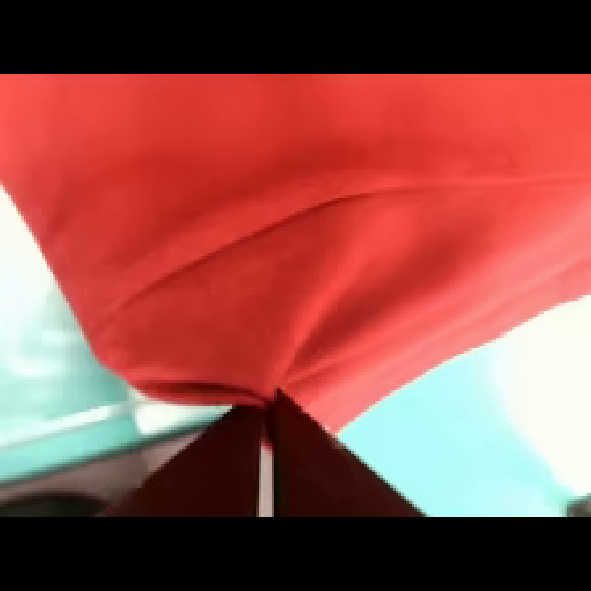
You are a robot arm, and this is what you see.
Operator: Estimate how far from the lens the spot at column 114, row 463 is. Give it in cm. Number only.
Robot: 27.2
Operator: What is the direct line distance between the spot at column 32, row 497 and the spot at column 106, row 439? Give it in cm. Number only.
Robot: 4.2
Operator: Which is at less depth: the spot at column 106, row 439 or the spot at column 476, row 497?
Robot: spot at column 106, row 439
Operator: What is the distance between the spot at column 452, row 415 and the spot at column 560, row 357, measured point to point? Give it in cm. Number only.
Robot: 6.0
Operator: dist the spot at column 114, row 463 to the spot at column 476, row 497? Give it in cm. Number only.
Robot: 19.5
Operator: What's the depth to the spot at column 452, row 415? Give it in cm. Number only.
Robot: 31.0
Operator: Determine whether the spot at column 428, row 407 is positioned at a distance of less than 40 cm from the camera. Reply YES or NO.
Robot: YES.
